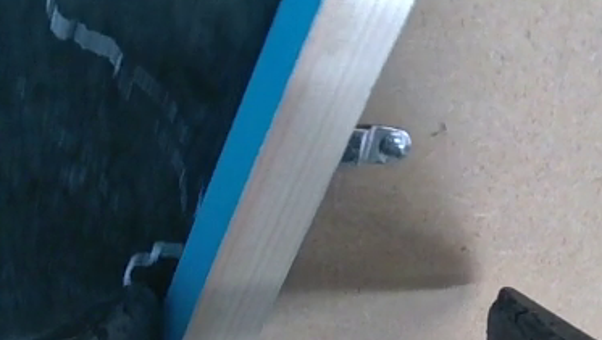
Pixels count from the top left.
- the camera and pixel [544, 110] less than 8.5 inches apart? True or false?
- True
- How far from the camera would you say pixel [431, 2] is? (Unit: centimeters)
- 13.1 centimeters
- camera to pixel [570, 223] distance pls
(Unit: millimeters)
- 165 millimeters
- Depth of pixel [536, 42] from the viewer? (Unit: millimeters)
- 140 millimeters
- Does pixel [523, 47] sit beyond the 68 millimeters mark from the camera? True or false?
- True
